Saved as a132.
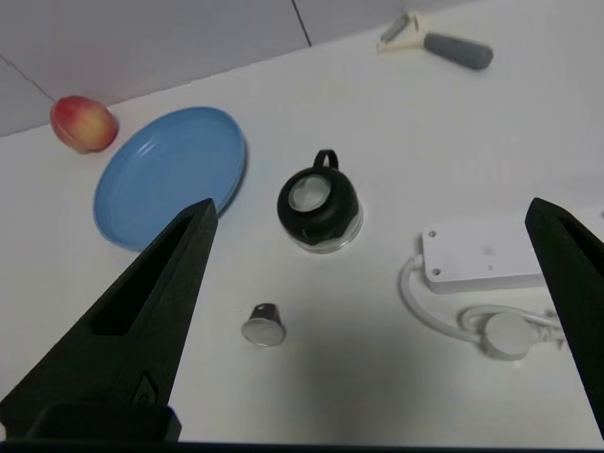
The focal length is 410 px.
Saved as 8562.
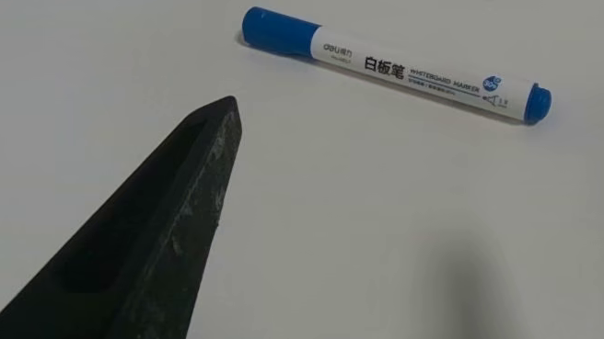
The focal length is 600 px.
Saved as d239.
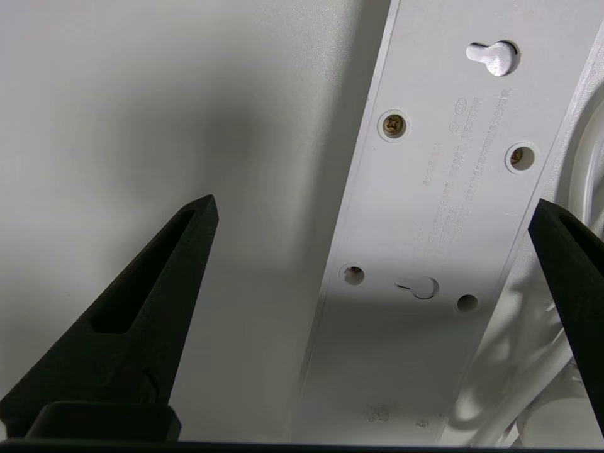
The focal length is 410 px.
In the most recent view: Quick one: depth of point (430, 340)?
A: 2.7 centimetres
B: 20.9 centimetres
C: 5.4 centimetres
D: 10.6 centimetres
D: 10.6 centimetres
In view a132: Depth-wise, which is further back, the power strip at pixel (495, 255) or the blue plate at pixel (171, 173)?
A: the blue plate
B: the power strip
A: the blue plate
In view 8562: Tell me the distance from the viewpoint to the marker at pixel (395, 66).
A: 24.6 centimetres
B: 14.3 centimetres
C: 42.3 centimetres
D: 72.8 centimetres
A: 24.6 centimetres
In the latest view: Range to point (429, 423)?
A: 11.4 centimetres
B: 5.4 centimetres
A: 11.4 centimetres
